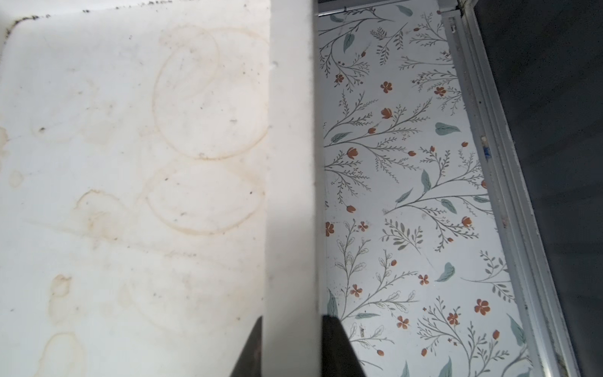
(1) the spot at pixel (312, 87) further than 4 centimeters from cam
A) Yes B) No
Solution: A) Yes
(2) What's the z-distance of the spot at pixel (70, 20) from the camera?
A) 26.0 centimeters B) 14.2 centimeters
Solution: B) 14.2 centimeters
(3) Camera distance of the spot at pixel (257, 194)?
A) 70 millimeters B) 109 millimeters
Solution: B) 109 millimeters
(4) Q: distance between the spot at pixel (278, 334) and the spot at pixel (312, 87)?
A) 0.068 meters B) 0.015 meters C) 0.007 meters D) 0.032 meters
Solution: A) 0.068 meters
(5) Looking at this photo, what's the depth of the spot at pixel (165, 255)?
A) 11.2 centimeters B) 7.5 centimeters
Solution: A) 11.2 centimeters
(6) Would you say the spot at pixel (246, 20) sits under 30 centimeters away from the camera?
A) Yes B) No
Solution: A) Yes
